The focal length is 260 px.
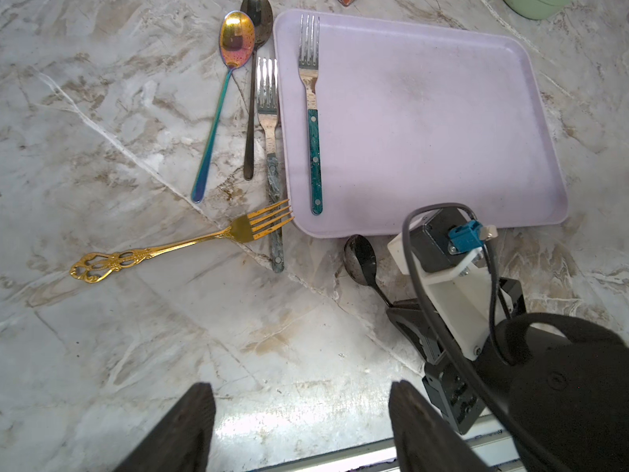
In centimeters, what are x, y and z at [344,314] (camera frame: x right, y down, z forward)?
(3.0, 7.8, 27.4)

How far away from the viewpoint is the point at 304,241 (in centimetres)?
28.0

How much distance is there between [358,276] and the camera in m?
0.279

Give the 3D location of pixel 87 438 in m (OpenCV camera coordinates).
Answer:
(-0.186, 0.155, 0.202)

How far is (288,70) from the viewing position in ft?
1.035

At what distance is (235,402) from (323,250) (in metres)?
0.159

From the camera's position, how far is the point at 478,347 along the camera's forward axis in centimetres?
18.1

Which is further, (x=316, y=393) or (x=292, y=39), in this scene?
(x=292, y=39)

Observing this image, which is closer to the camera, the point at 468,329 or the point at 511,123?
the point at 468,329

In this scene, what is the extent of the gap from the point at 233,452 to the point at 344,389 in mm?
113

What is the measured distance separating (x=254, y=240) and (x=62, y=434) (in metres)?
0.213

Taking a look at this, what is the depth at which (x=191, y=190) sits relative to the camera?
263 millimetres

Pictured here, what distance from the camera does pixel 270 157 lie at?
285 mm

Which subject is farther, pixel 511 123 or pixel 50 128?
pixel 511 123

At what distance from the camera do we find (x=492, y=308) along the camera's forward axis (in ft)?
0.584

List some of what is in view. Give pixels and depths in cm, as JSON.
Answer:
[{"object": "grey marbled handle", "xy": [273, 175], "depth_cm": 27.9}, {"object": "teal handle", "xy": [313, 122], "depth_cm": 30.0}]

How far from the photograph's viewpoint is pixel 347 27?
1.151 feet

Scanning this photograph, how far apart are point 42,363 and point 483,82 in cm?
58.1
